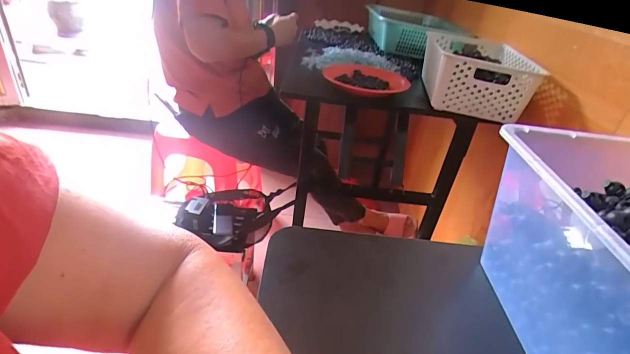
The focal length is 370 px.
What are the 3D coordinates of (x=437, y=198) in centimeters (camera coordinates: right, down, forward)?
(32.4, 5.8, 96.6)

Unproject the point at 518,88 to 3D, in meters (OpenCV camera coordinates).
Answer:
(0.405, -0.176, 0.728)

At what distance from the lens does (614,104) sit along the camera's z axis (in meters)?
0.666

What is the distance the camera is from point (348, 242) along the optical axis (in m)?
0.380

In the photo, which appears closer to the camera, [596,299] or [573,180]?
[596,299]

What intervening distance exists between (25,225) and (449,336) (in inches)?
16.26

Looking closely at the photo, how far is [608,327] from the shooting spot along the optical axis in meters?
0.215

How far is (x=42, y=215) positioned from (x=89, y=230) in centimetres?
2.8

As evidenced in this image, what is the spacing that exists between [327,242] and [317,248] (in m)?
0.013

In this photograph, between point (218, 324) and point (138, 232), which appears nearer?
point (218, 324)

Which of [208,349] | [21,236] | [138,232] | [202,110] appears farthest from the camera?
[202,110]

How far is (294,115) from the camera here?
1.363 meters

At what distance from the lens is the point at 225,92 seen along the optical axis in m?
1.045

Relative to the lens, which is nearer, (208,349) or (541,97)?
(208,349)

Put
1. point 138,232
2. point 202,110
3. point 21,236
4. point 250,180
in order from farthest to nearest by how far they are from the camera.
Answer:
1. point 250,180
2. point 202,110
3. point 138,232
4. point 21,236

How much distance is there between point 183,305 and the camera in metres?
0.232

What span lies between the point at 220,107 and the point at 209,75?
4.19 inches

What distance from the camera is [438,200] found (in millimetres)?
968

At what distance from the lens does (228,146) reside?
3.723 ft

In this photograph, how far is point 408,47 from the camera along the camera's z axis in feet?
4.061

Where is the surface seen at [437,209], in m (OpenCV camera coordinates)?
(0.332, 0.089, 0.992)

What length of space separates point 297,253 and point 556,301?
0.218 metres

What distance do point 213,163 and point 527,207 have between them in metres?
1.003
